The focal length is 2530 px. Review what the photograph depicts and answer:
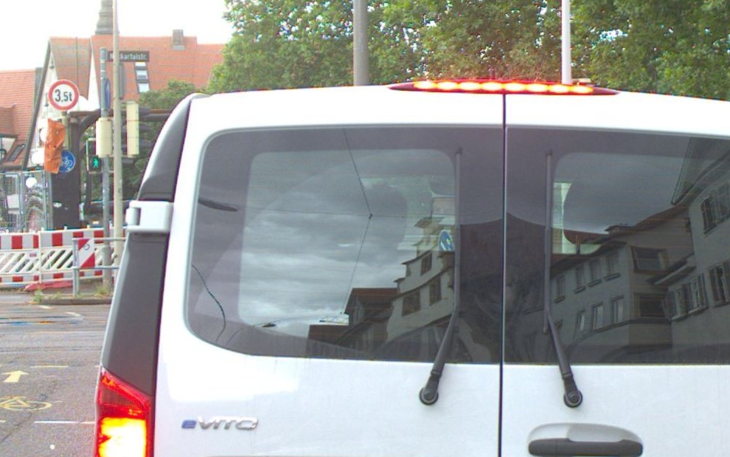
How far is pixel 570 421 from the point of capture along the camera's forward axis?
5400 mm

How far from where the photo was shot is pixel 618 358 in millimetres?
5525

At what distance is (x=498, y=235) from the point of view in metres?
5.48

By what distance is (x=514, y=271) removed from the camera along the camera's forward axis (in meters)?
5.40

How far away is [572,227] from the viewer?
5481mm

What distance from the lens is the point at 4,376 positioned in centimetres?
2239

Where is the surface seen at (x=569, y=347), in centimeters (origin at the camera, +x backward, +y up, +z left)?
(-540, -25, -44)

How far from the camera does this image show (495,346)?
17.8ft

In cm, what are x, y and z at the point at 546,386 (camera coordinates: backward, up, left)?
(-542, -34, -39)

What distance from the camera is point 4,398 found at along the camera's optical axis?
20157 mm

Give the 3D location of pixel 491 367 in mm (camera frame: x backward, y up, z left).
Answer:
(-5444, -297, -273)

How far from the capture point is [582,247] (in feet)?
18.0
